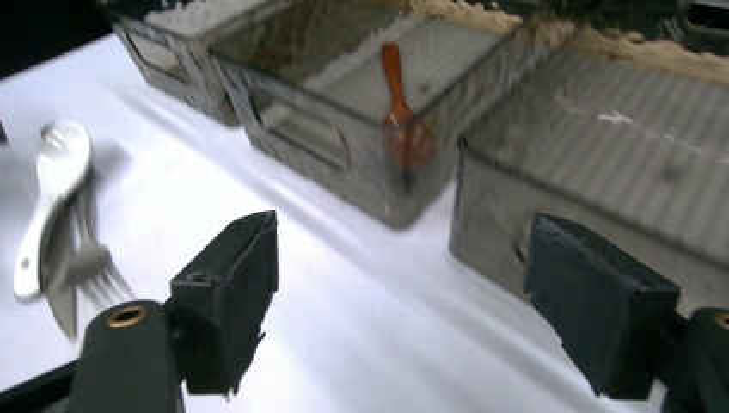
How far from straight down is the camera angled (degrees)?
Roughly 41 deg.

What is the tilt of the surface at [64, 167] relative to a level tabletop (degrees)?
Roughly 17 deg.

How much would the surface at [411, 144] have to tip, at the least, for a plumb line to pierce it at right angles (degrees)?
Roughly 87 deg.

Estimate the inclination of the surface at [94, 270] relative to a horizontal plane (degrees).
Roughly 6 deg.

